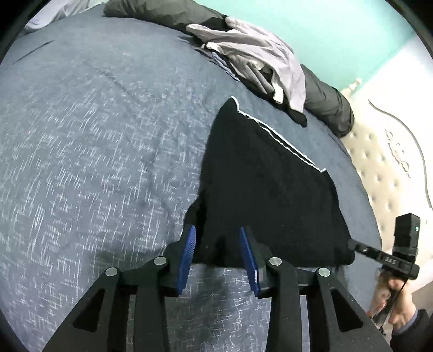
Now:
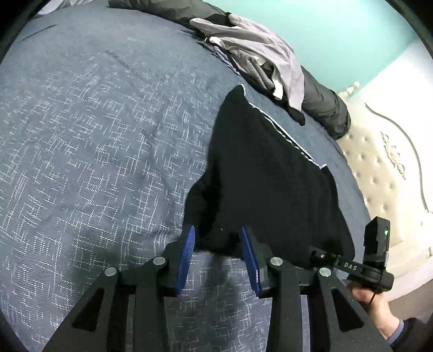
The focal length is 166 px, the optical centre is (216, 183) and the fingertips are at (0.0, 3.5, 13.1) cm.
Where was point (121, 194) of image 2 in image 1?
[127, 220]
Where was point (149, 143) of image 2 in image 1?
[149, 170]
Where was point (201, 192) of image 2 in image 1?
[196, 212]
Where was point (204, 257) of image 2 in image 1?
[201, 269]
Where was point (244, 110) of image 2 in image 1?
[238, 123]
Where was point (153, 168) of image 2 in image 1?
[154, 194]
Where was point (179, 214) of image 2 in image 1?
[179, 232]
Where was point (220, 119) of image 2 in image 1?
[213, 136]
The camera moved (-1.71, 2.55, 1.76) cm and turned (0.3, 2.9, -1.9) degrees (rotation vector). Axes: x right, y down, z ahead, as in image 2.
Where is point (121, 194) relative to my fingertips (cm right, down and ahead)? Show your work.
In image 1: (127, 220)
Lens distortion: too large to triangulate
Depth by eye ≈ 12.2 cm
Right of the camera ≈ -8.0 cm
Down from the camera ≈ 0.9 cm
Offset = (right, down, depth) - fingertips = (-8.0, 0.9, 12.2) - (0.0, 3.5, 13.1) = (-8.0, -2.6, -0.9) cm
Between the fingers? no
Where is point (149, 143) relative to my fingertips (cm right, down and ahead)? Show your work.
In image 1: (149, 170)
Lens distortion: too large to triangulate
Depth by eye ≈ 16.0 cm
Right of the camera ≈ -7.0 cm
Down from the camera ≈ -4.2 cm
Offset = (right, down, depth) - fingertips = (-7.0, -4.2, 16.0) - (0.0, 3.5, 13.1) = (-7.0, -7.7, 2.9) cm
Between the fingers? no
